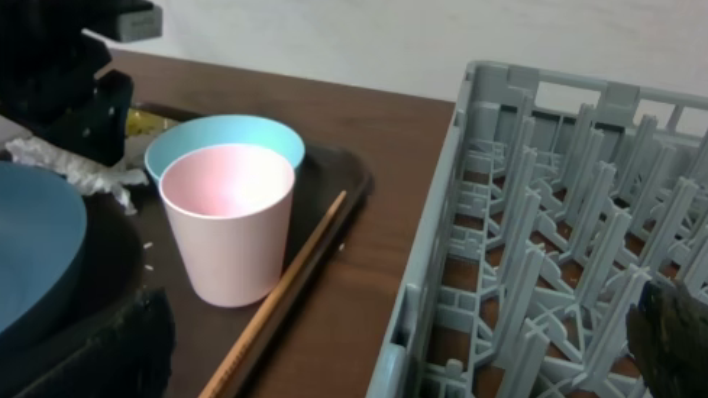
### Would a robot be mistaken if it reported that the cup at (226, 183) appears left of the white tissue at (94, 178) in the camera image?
yes

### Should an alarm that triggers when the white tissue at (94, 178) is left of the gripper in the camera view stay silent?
no

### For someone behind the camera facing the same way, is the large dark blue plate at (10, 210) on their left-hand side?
yes

